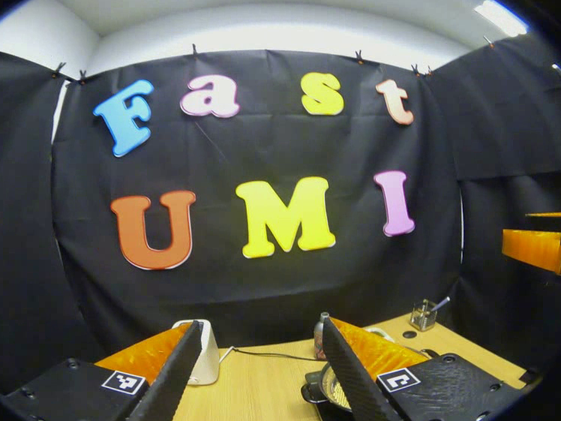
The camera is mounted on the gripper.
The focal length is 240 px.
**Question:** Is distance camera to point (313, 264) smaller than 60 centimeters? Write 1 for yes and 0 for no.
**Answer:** 0

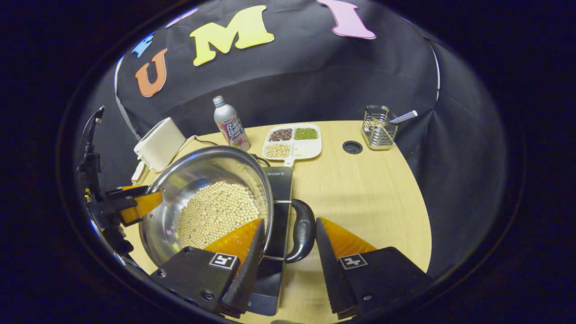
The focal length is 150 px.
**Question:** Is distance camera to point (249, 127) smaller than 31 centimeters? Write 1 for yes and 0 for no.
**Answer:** 0

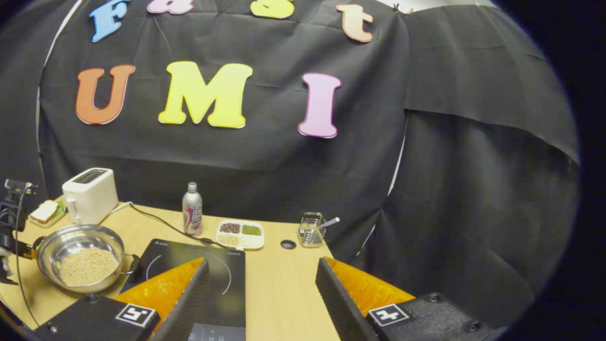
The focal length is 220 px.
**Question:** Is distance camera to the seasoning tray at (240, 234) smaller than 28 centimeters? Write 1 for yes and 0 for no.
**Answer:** 0

